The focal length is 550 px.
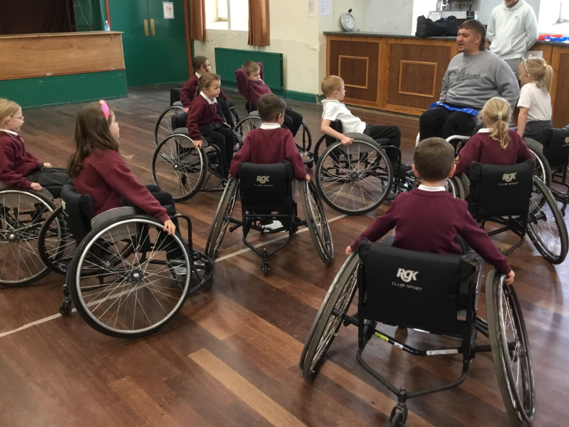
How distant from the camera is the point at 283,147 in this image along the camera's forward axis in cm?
278

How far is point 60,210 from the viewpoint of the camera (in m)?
2.42

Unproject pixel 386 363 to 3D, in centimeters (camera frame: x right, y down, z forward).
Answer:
(39, 57, 208)

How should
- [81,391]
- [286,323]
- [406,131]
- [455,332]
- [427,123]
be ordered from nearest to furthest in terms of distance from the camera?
1. [455,332]
2. [81,391]
3. [286,323]
4. [427,123]
5. [406,131]

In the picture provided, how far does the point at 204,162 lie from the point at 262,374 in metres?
1.94

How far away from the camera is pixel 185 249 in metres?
2.29

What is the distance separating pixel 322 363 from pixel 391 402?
11.8 inches

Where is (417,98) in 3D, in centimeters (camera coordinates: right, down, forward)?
(156, -135, 644)

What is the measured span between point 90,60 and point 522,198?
6.83 metres

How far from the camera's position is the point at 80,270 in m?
2.14

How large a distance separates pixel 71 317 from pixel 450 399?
64.6 inches

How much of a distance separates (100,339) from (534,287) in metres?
1.99

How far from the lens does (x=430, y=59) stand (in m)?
6.20

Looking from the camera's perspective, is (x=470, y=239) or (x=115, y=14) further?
(x=115, y=14)

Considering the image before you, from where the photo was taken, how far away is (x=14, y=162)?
9.14 ft

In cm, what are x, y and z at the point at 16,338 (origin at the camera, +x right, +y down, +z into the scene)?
(-112, 52, 232)

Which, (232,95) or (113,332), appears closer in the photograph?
(113,332)

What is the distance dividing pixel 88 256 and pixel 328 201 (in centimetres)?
169

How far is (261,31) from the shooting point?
25.8 feet

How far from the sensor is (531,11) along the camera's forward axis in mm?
4926

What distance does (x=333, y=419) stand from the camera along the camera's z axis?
179cm

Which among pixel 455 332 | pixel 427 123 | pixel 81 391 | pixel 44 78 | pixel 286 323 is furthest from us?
pixel 44 78

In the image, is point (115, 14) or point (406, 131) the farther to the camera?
point (115, 14)
